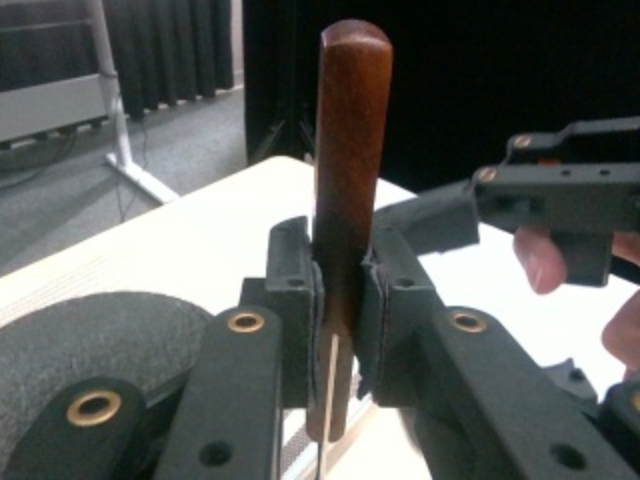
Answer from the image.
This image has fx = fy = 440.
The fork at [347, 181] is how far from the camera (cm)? 8.2
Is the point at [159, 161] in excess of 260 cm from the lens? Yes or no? No.
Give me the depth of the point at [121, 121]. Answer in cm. 160.4
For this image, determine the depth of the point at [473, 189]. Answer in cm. 15.9
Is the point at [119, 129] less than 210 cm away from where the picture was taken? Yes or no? Yes.
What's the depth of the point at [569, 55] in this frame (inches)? 32.9
